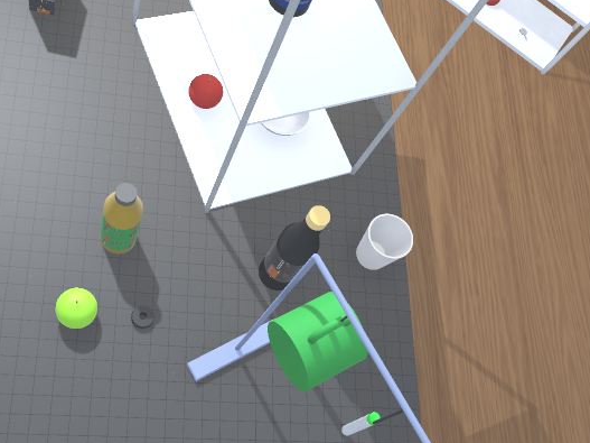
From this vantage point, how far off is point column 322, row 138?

~1.34 meters

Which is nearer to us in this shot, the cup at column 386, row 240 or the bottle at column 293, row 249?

the bottle

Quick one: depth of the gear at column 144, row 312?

~1.11 meters

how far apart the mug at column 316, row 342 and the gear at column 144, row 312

~0.39 meters

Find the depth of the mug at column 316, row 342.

~0.82 meters

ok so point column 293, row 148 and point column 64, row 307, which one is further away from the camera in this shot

point column 293, row 148

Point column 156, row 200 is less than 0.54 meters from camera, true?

nope

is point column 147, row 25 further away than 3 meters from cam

nope

